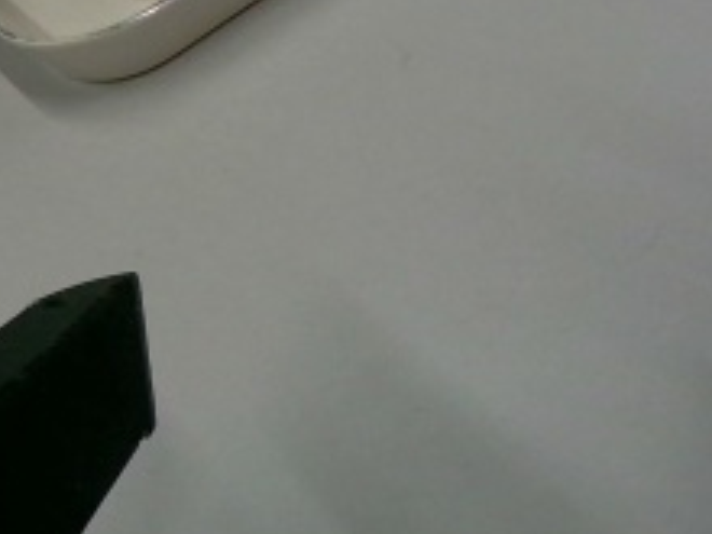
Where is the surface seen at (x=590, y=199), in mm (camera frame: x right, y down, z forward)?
(46, -13, 135)

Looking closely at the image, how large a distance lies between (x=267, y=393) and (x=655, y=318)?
69mm

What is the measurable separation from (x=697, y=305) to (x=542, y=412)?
34 mm

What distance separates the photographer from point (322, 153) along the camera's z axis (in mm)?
159

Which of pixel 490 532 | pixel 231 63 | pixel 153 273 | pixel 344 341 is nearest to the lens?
pixel 490 532

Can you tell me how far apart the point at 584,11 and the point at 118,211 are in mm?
121

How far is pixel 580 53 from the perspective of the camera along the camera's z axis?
0.521ft

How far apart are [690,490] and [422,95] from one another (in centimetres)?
10.2

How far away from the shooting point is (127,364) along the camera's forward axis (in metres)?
0.09

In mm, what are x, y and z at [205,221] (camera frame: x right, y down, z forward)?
(-32, -10, 155)

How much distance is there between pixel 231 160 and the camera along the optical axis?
16.4 centimetres

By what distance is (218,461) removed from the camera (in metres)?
0.12

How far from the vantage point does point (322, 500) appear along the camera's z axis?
0.11 metres

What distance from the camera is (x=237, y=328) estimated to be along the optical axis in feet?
0.45

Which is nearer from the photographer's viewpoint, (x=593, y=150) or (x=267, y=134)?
(x=593, y=150)

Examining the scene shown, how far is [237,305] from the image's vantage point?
5.50 inches

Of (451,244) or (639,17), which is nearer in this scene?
(451,244)

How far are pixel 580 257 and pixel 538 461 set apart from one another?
0.04 metres

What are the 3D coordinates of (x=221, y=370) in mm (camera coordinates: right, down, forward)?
(-24, 19, 132)

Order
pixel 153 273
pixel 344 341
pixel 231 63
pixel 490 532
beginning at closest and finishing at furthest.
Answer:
pixel 490 532
pixel 344 341
pixel 153 273
pixel 231 63

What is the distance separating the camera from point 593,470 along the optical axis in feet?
0.35

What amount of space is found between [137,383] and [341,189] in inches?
2.85
